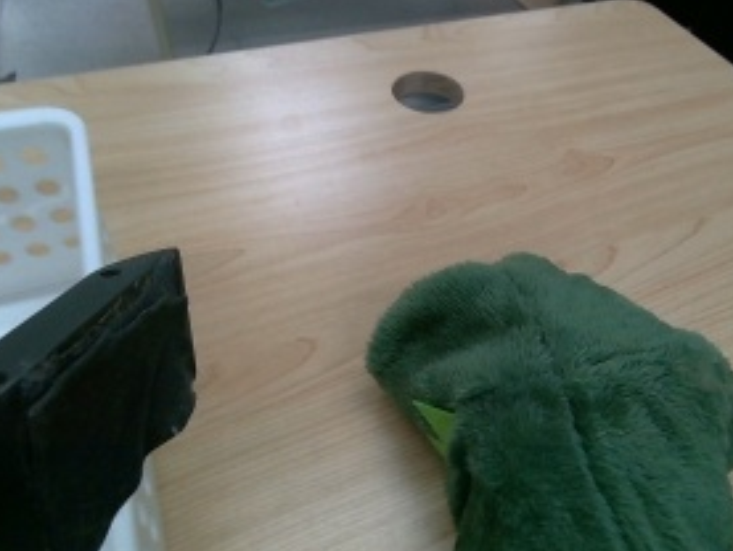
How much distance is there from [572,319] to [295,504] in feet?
0.398

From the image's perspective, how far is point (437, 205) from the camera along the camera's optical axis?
0.316m

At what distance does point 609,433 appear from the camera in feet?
0.500

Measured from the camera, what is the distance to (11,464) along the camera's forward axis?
0.059 metres

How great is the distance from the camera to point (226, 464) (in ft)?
0.738

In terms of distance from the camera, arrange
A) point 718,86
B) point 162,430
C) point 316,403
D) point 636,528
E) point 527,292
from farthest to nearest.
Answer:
point 718,86
point 316,403
point 527,292
point 636,528
point 162,430

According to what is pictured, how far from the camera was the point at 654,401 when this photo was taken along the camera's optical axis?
15.6 centimetres

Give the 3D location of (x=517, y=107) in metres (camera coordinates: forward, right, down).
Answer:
(0.377, 0.102, -0.114)

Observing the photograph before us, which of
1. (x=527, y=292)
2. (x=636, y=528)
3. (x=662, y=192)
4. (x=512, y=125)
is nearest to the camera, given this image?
(x=636, y=528)

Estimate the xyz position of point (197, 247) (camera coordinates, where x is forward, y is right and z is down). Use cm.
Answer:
(29.3, -8.3, -1.4)

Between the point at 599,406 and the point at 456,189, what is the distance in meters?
0.190

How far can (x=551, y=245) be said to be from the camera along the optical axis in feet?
0.982

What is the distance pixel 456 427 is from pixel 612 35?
40.2 centimetres

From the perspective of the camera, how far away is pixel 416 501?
0.710 ft

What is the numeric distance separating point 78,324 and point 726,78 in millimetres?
488

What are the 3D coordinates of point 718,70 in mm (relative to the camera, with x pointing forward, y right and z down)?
(419, 274, -160)

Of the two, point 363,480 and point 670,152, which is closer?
point 363,480

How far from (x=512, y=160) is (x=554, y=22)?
19.2cm

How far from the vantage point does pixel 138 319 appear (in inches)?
3.00

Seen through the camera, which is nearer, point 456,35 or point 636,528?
point 636,528

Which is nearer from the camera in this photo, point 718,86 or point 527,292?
point 527,292

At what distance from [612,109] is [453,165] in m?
0.134

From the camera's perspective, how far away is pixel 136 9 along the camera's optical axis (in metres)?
1.735
